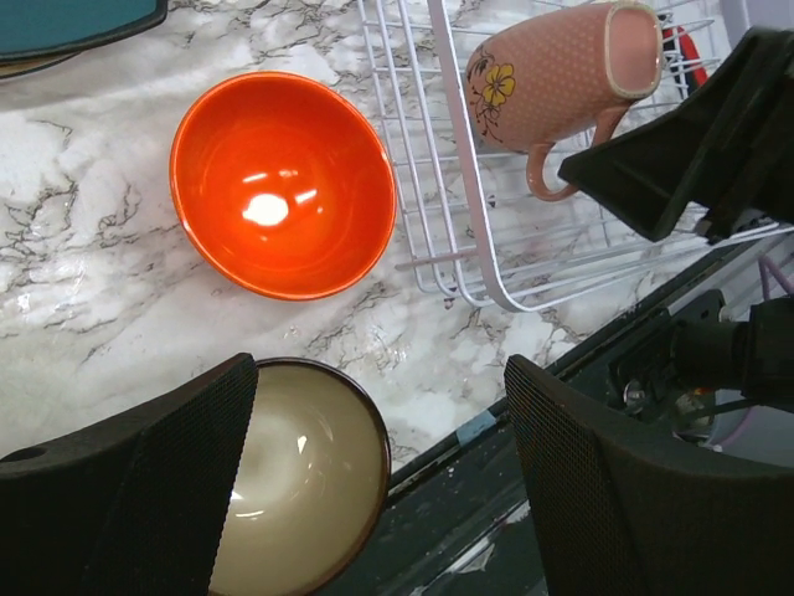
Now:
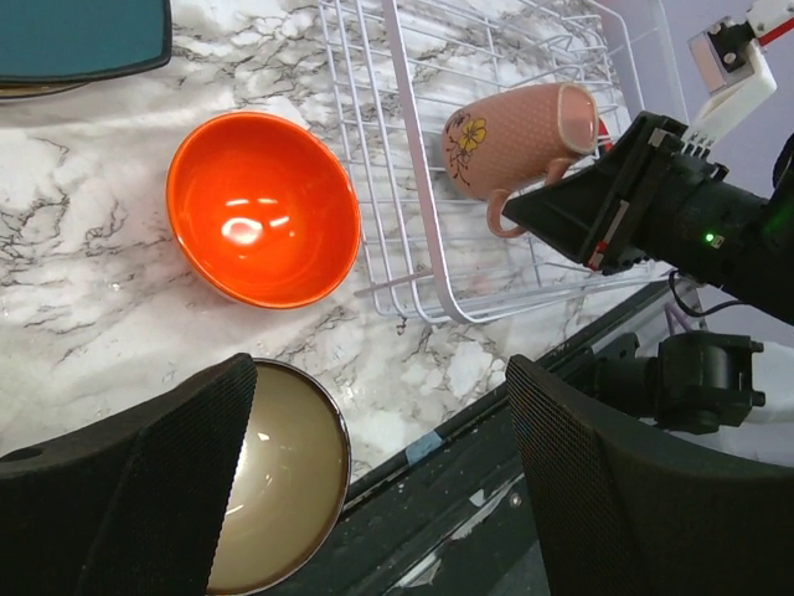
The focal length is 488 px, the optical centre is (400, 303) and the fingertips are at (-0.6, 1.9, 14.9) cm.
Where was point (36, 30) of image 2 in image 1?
out of view
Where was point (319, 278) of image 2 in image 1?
[352, 259]
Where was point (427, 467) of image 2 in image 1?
[479, 449]
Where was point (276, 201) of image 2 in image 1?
[299, 173]
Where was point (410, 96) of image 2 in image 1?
[446, 32]
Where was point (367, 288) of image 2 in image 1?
[409, 263]
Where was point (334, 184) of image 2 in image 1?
[363, 148]
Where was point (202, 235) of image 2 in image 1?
[218, 218]
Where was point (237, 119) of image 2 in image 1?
[246, 82]
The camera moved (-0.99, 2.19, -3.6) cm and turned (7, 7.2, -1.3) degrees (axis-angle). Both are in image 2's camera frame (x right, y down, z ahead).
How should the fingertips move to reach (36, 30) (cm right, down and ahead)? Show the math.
In image 1: out of view, so can't triangulate
Depth by eye ≈ 22.7 cm
Right of the camera ≈ -17.1 cm
Down from the camera ≈ -12.9 cm
Offset = (right, down, depth) - fingertips = (-17.1, -12.9, 22.7) - (-0.6, 1.9, 14.9) = (-16.5, -14.8, 7.8) cm
Would closing now pinch that exact spot? no
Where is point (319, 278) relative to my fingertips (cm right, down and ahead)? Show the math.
In image 1: (352, 259)
Lens distortion: small
Without the rotation = (352, 259) rotated by (-7, -7.2, 1.3) degrees = (290, 317)
Disparity in y = 317 - 278 = 39 px
Pixels from centre = 317 - 303 = 14 px
Depth = (focal length · move down - pixels from centre · move ahead) / disparity = (488 · 2.19 - 14 · (-3.6)) / 39 = (1068.72 - (-50.4)) / 39 = 1119.12 / 39 = 28.7 cm
Right of the camera = (x - centre x) · depth / focal length = (319 - 400) · 28.7 / 488 = -4.8 cm
Down from the camera = (y - centre y) · depth / focal length = (278 - 303) · 28.7 / 488 = -1.5 cm
Offset = (right, down, depth) - fingertips = (-4.8, -1.5, 28.7) - (-0.6, 1.9, 14.9) = (-4.2, -3.4, 13.8) cm
Would closing now pinch that exact spot? no
